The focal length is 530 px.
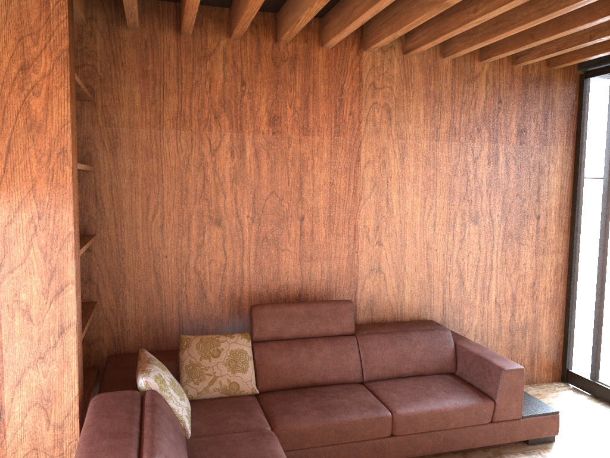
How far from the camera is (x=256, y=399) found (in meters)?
2.86

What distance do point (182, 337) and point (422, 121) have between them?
202 centimetres

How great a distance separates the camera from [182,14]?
2.74 m

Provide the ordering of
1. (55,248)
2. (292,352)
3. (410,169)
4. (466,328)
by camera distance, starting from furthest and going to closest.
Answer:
(466,328) → (410,169) → (292,352) → (55,248)

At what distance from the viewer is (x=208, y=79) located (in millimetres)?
3055

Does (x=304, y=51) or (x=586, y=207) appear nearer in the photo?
(x=304, y=51)

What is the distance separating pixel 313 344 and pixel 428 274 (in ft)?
3.29

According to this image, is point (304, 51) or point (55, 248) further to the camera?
point (304, 51)

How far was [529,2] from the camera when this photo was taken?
2675 millimetres

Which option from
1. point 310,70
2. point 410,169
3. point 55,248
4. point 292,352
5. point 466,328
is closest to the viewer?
point 55,248

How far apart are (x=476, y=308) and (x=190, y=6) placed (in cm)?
266

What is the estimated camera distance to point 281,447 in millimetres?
2368

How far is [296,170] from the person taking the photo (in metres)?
3.26

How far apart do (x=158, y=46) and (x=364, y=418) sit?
2297mm

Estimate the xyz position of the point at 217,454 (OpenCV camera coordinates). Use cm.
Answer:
(-41, 94, 224)

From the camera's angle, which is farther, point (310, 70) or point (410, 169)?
point (410, 169)

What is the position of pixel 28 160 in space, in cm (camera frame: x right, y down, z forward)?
(-112, -28, 208)

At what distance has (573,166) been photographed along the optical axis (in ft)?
12.6

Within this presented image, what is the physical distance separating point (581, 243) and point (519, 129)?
948 mm

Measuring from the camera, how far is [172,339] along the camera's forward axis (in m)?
3.14

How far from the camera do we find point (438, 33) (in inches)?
118

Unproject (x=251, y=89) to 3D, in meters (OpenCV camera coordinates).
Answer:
(-0.37, -0.84, 3.13)

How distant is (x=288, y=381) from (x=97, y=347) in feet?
3.63
